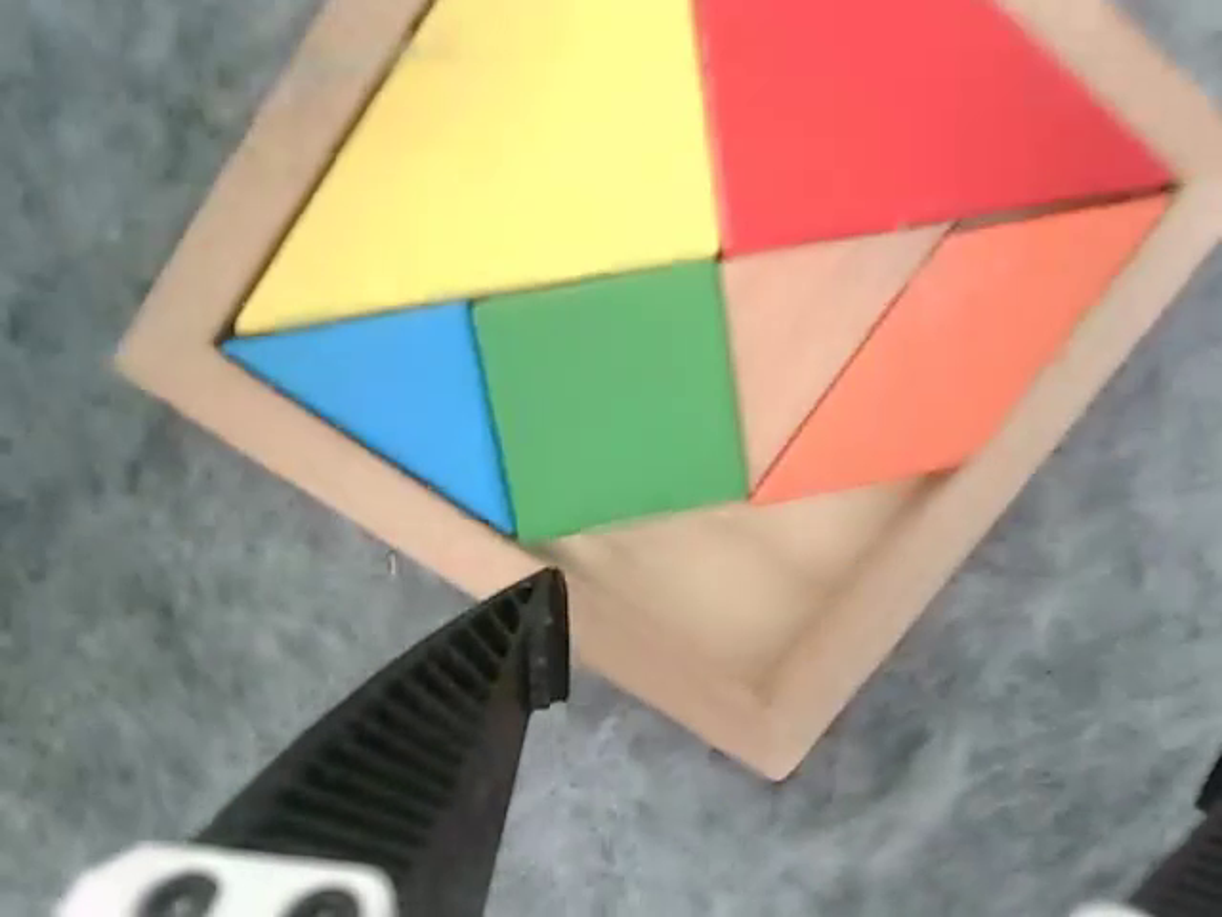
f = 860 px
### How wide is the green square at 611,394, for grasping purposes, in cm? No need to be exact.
Maybe 4 centimetres.

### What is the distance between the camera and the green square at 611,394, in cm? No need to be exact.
Around 13 centimetres.

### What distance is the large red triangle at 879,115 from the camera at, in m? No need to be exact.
Close to 0.12 metres.

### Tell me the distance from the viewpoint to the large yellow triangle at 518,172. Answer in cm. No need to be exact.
Somewhere near 12 centimetres.

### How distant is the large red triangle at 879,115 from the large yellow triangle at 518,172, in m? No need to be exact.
I'd say 0.05 metres.

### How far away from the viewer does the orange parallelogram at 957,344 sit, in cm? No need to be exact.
It's roughly 13 centimetres from the lens.

